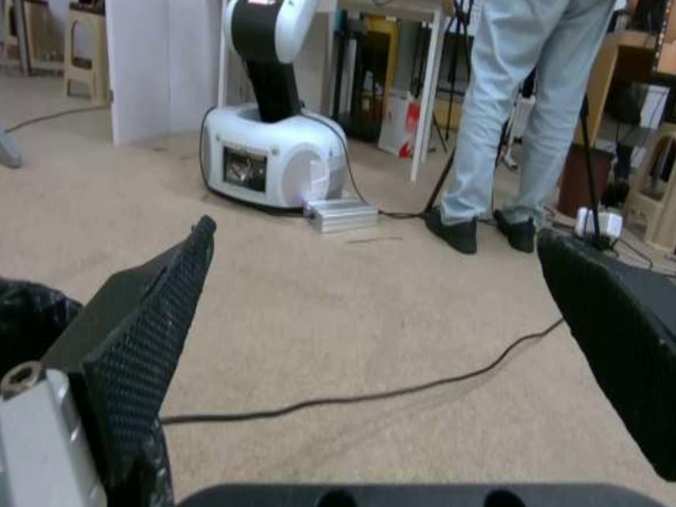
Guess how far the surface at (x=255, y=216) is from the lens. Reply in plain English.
The surface at (x=255, y=216) sits 122.8 cm from the camera.
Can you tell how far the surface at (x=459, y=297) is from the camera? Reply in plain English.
In this image, the depth of the surface at (x=459, y=297) is roughly 98.2 cm.
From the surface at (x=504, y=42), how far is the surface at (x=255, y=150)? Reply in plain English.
The surface at (x=255, y=150) lies at a distance from the surface at (x=504, y=42) of about 80.2 cm.
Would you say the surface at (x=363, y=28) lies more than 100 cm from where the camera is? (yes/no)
yes
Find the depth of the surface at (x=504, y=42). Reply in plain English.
The z-distance from the camera to the surface at (x=504, y=42) is 110.7 cm.
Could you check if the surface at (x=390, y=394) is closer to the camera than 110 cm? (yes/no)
yes
